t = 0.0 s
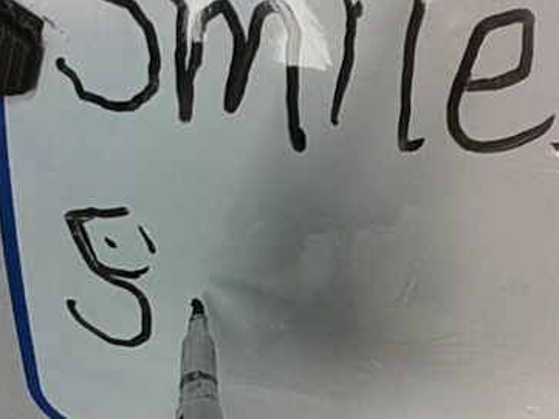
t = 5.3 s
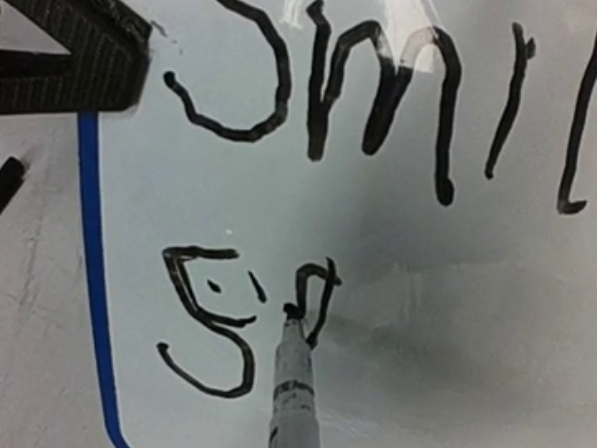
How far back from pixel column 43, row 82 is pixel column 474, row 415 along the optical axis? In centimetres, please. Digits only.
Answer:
2.1
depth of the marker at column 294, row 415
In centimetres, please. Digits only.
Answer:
10.7
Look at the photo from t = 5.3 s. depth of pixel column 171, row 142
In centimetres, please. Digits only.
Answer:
12.7
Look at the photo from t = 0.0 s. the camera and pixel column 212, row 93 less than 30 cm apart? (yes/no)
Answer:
yes
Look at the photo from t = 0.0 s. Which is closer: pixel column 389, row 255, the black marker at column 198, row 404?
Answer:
black marker at column 198, row 404
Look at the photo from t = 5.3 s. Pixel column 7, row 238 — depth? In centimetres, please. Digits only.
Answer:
26.2
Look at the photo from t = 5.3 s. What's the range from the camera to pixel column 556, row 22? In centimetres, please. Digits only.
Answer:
9.4
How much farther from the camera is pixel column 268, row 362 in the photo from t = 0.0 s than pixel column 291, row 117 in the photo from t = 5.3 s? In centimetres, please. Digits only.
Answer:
3.9
